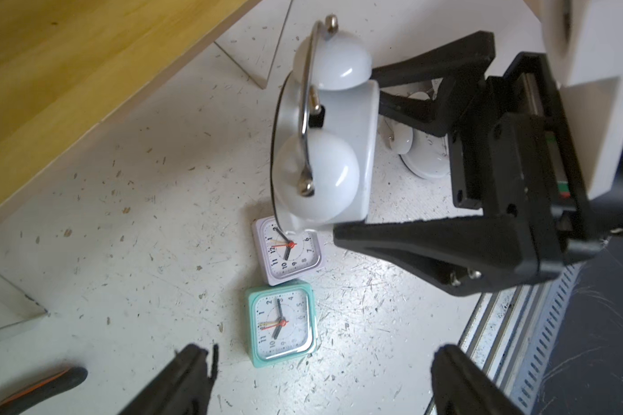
Input: Is the clock at 289,257 leftwards compared to the claw? Return a boolean.
Output: true
Input: Along the approach direction, how far is the clock at 289,257 past the fingertips?
Output: Estimated 0.166 m.
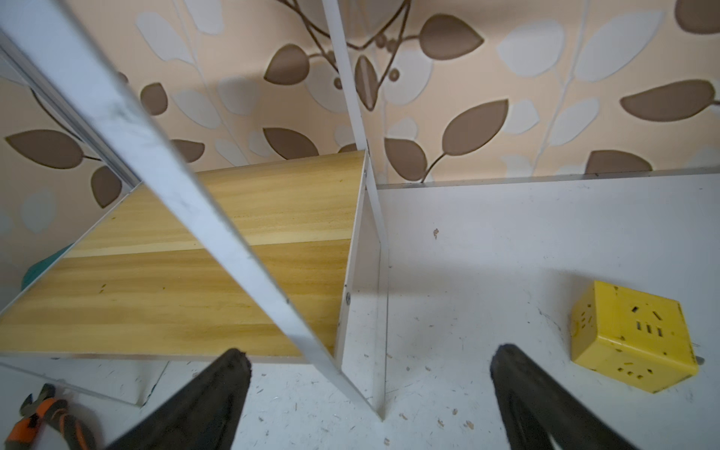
Input: Is the pliers leftwards compared to the claw? Return a boolean.
Output: true
Input: Along the approach direction, how far is the pliers past the fingertips?
Output: Estimated 0.080 m.
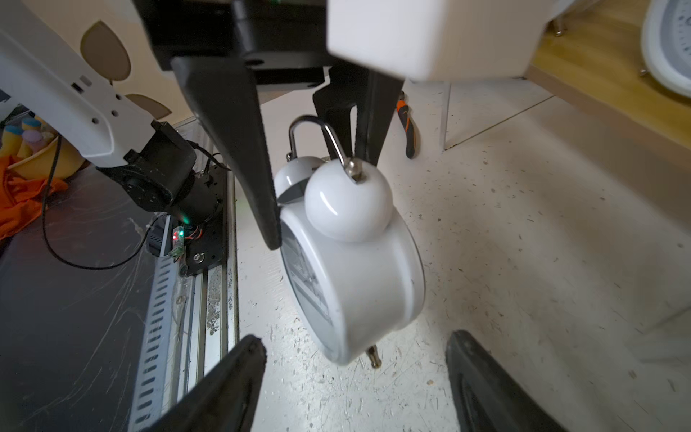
Input: Along the approach direction, how far is the white twin-bell alarm clock at 349,251 past the fingertips?
Output: Estimated 0.018 m.
